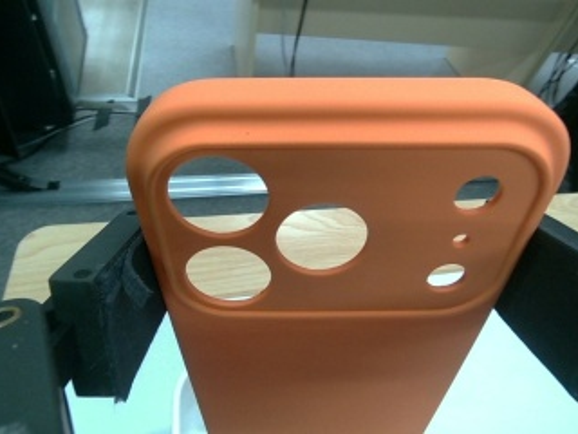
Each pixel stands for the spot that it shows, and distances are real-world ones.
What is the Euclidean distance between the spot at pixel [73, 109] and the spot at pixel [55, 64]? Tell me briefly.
About 0.20 meters apart.
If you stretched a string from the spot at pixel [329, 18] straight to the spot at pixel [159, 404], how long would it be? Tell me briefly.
Just about 1.33 meters.
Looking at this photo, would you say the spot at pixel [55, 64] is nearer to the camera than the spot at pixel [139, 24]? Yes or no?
yes
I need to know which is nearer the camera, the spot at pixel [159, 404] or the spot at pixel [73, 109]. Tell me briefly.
the spot at pixel [159, 404]
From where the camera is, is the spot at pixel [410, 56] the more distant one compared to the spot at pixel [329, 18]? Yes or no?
yes
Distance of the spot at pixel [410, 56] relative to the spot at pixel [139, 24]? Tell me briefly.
Straight line: 1.45 meters.
